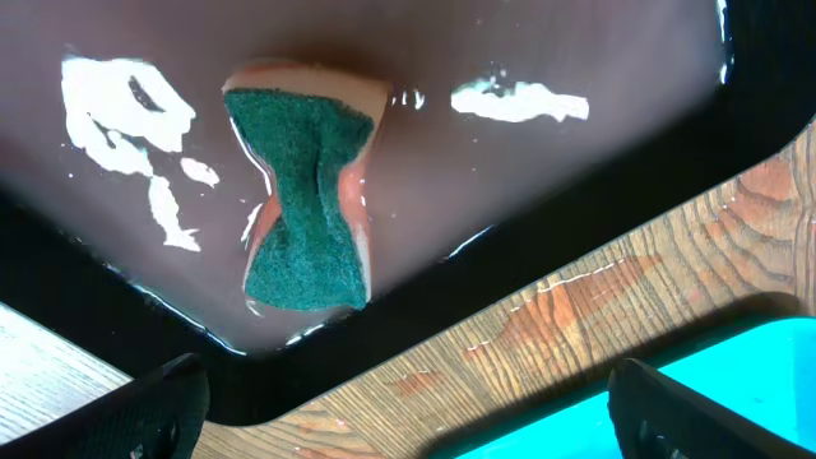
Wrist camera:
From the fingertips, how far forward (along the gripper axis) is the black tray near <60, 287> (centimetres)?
6.1

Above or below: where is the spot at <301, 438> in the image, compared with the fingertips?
below

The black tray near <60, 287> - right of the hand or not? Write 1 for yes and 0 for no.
0

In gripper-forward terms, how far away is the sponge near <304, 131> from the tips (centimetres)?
5.4

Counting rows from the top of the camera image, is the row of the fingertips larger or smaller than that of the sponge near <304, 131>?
larger

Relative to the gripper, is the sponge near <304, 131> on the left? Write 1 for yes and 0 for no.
1

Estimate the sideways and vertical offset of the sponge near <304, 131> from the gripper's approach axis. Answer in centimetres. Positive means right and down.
(-3.1, -4.4)

